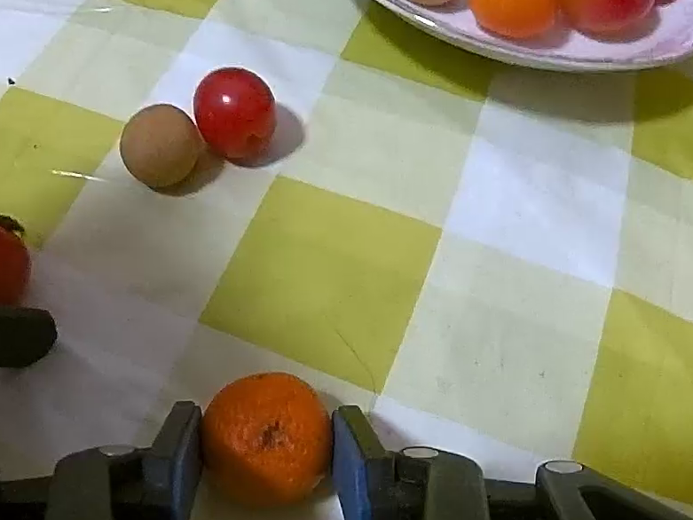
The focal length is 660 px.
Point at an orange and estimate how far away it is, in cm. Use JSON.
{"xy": [264, 429], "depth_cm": 13.8}
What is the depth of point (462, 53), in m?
0.232
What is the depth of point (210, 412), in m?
0.144
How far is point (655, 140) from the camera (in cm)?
20.8
